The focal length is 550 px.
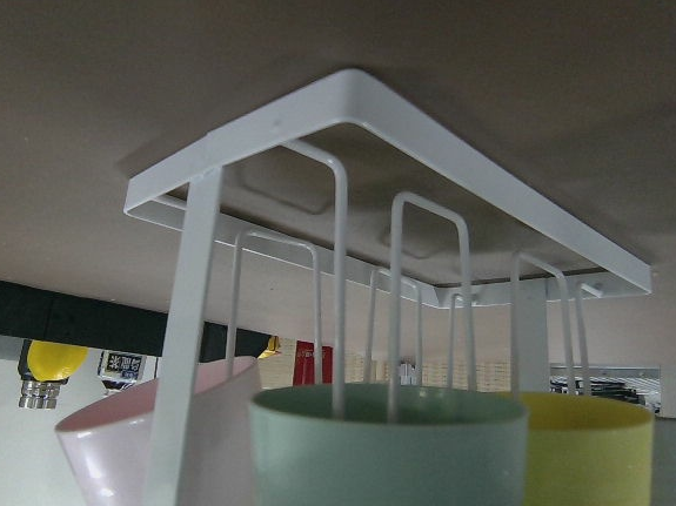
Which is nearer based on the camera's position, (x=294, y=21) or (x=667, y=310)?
(x=294, y=21)

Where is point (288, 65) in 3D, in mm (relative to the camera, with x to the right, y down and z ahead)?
(-13, -48, 138)

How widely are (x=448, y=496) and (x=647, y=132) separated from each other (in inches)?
4.49

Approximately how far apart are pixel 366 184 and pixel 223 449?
107mm

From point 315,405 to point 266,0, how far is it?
11.7 centimetres

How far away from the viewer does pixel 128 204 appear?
0.215m

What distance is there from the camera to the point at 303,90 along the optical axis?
14.5 centimetres

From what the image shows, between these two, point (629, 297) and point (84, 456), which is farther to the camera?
point (629, 297)

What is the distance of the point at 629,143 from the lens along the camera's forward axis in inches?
6.42

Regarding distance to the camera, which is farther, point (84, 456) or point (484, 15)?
point (84, 456)

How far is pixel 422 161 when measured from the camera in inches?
5.92

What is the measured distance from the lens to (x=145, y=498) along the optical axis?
0.500 feet

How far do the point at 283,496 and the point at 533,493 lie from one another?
0.080m

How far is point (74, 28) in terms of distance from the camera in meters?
0.129

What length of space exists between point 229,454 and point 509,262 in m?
0.184

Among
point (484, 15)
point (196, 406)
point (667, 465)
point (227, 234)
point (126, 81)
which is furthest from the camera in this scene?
point (227, 234)

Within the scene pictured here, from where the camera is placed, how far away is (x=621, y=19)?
113 millimetres

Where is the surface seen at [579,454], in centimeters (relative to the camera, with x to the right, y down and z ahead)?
(7.0, 5.8, 16.0)

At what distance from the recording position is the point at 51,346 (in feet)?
2.186

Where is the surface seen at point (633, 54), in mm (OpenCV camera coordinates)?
(67, -45, 124)

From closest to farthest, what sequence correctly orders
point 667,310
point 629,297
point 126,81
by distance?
point 126,81
point 629,297
point 667,310

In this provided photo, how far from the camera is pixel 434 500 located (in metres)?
0.115

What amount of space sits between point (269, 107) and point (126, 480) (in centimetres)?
12.5
